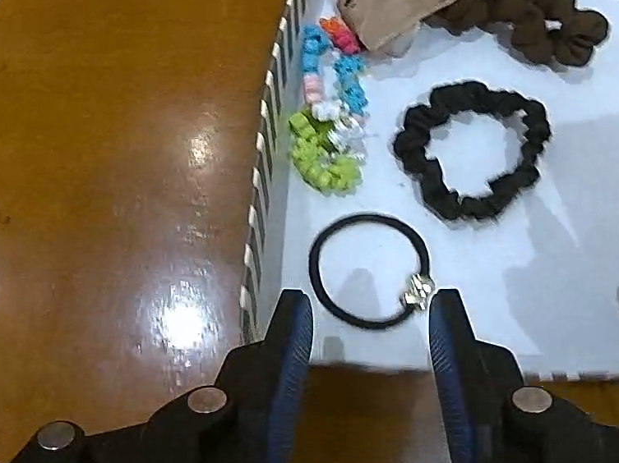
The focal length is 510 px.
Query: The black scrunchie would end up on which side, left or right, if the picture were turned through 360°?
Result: Right.
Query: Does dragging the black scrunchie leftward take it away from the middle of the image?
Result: No.
